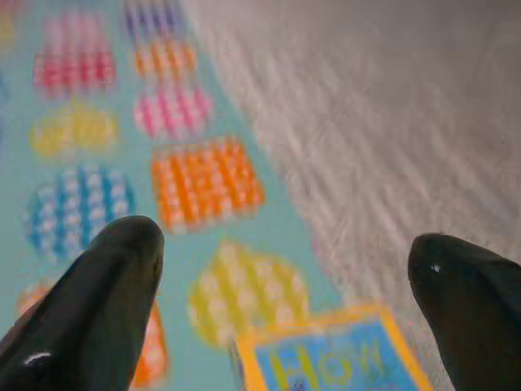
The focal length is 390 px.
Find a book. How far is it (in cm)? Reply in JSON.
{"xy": [353, 390], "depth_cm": 32.6}
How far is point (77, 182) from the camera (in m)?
0.479
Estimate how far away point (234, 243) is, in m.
0.427
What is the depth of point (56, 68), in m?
0.647
